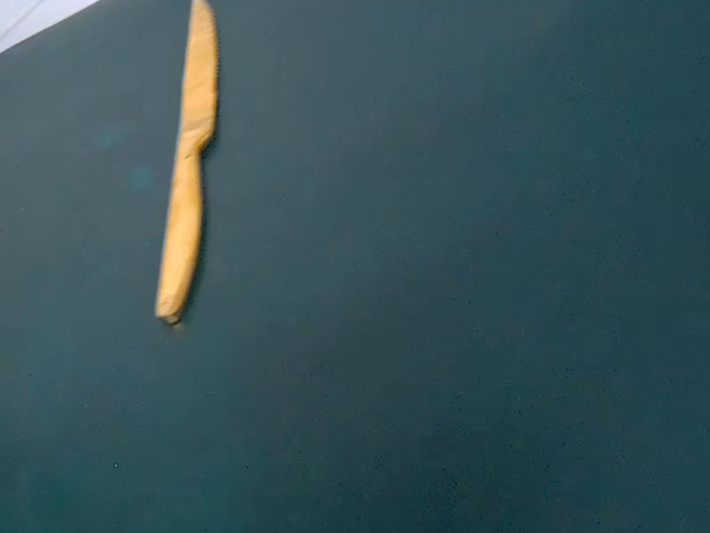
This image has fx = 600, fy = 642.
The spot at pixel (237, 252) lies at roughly 28 centimetres from the camera.
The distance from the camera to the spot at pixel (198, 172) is 32 centimetres.
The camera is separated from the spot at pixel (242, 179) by 31 centimetres.
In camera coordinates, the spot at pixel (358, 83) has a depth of 33 centimetres.
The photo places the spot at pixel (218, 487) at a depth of 22 centimetres.
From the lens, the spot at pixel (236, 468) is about 22 centimetres away.
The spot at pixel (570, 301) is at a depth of 25 centimetres.
